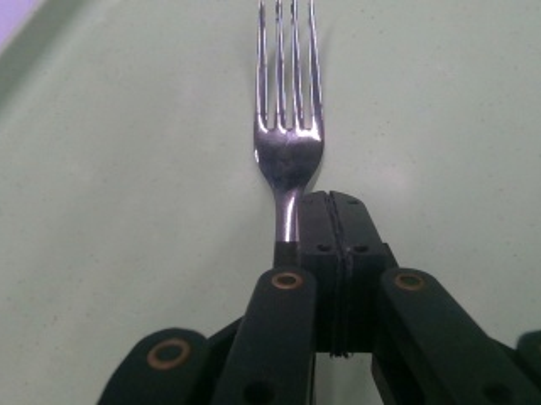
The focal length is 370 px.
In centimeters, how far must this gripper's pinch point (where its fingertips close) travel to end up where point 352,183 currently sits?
2.2

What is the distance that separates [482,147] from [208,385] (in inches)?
4.65

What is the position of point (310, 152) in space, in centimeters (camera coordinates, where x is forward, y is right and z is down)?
(12.8, 1.4, -1.7)

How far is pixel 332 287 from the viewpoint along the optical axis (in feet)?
0.247

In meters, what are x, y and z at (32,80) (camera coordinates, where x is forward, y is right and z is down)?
(0.142, -0.089, -0.046)

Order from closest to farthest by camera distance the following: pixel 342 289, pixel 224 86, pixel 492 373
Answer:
pixel 492 373, pixel 342 289, pixel 224 86

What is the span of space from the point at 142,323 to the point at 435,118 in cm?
12.1

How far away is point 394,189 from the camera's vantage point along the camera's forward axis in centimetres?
12.3

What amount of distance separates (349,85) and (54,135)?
11.0cm

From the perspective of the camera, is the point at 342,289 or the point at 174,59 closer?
the point at 342,289

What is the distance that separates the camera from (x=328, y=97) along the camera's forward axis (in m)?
0.134

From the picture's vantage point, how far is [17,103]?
0.461 feet

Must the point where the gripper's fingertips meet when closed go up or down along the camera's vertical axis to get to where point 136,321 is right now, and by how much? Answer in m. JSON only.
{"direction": "down", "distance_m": 0.030}

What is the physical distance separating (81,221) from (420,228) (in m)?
0.115

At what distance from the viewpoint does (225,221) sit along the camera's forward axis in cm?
12.5

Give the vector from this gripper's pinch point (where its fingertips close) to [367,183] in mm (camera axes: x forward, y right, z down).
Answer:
(11, 18, -14)

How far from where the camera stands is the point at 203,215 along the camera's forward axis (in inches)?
4.96

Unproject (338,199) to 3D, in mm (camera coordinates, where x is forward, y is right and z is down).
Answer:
(99, 19, -1)

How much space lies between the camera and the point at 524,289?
11.1 centimetres

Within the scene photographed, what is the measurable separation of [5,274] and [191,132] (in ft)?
0.256

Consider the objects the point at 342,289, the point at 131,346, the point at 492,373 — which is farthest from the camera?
the point at 131,346

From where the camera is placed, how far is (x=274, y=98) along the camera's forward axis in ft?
0.442

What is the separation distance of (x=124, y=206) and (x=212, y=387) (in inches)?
3.49

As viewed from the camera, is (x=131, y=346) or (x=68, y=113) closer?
(x=131, y=346)

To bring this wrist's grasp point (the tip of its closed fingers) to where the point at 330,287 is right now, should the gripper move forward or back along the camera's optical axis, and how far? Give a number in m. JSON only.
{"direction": "back", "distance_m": 0.038}

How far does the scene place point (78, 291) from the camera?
0.403 feet
